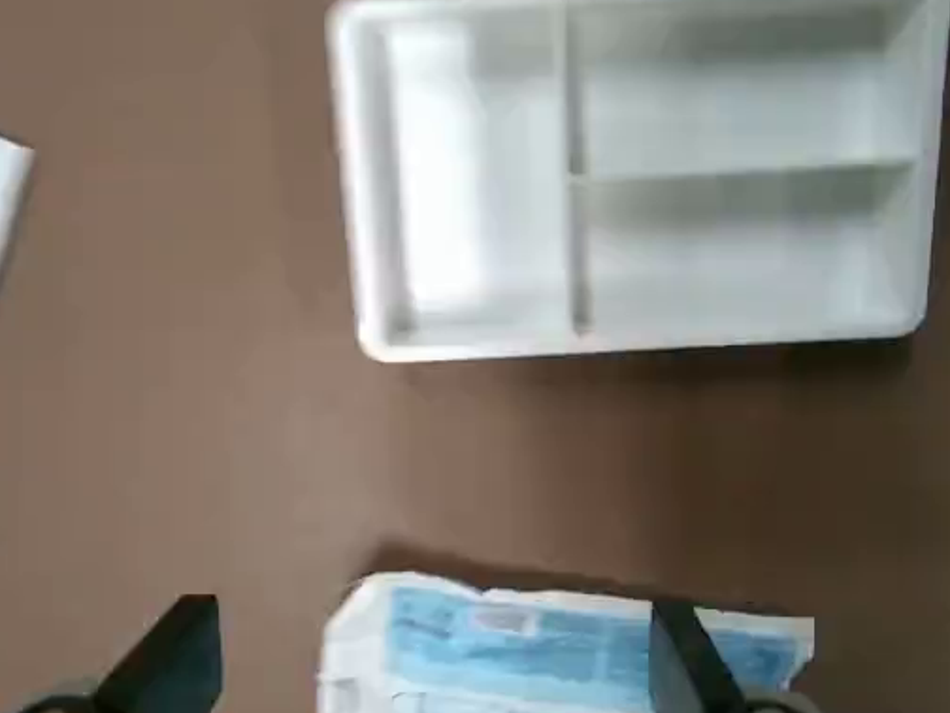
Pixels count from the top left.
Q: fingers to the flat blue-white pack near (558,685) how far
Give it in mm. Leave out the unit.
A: 241
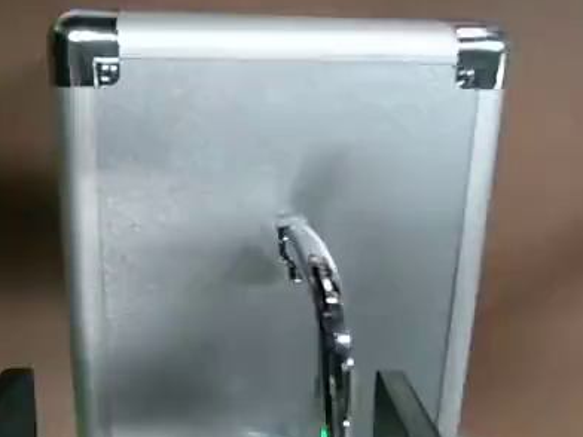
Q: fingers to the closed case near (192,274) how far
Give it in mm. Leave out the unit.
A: 53
